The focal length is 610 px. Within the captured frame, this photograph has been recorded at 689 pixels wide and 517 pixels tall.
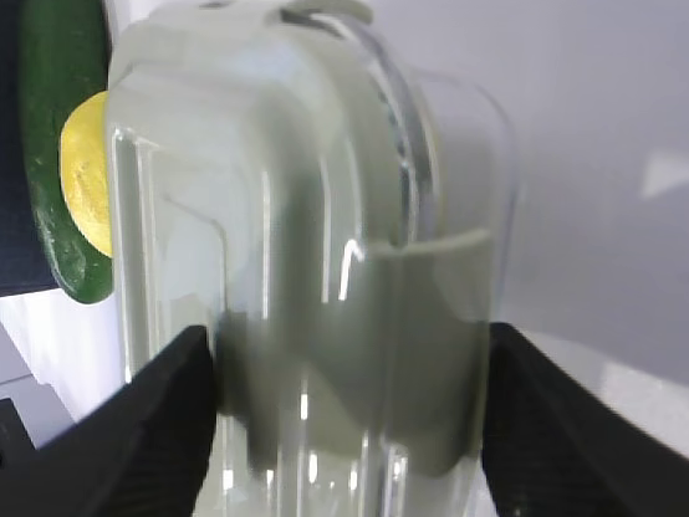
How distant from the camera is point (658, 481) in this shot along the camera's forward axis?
7.0 cm

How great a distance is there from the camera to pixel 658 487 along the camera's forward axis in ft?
0.225

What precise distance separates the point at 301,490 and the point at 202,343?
0.031 m

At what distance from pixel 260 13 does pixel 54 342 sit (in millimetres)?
480

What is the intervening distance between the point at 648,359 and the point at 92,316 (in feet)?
1.189

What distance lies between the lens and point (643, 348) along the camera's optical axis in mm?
116

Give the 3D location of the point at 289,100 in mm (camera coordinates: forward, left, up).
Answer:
(90, 8, 23)

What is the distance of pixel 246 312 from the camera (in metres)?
0.105

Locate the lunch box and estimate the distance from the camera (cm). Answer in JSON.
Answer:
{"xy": [325, 211], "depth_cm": 8.9}

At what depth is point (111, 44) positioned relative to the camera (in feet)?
0.965

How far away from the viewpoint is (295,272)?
94 mm

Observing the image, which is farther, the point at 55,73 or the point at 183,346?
the point at 55,73

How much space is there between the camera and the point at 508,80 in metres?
0.127

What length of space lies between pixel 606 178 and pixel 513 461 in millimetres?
55

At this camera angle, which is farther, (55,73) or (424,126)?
(55,73)

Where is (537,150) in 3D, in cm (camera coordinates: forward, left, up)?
(12.5, -4.0, 2.2)

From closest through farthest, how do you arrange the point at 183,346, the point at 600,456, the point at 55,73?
1. the point at 600,456
2. the point at 183,346
3. the point at 55,73

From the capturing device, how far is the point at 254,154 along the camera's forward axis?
0.093 metres
